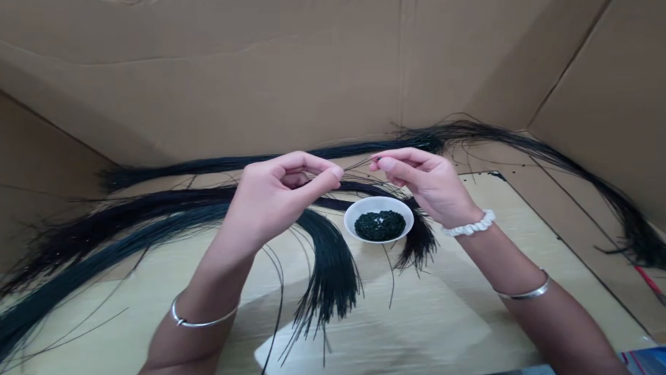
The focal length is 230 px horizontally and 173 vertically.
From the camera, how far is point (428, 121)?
0.537 meters

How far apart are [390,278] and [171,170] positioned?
2.032 ft

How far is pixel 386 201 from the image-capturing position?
0.431m

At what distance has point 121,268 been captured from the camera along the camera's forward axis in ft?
1.528

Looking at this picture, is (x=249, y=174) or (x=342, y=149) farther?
(x=342, y=149)

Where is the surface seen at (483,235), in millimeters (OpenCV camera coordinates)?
(153, 66, 215)

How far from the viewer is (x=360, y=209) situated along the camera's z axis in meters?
0.431

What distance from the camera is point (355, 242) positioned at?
0.414 meters

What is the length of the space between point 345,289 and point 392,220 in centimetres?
16.4

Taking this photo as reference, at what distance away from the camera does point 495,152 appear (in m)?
0.519

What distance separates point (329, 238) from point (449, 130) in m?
0.458

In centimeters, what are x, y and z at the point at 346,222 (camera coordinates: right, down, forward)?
(2.6, 7.9, 39.6)

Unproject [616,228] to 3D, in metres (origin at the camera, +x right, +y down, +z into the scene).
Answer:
(0.489, 0.097, 0.325)

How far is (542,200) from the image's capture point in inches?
15.63

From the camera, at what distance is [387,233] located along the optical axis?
0.399 meters

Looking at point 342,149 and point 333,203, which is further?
point 342,149

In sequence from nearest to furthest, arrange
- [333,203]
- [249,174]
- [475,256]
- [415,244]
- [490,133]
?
[249,174] < [475,256] < [415,244] < [333,203] < [490,133]

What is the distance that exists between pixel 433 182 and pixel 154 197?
23.31 inches

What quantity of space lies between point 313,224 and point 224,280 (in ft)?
0.814

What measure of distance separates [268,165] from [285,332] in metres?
0.312

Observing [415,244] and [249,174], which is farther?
[415,244]

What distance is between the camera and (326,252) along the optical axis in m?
0.402

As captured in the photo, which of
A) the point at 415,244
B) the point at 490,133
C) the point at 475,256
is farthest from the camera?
the point at 490,133
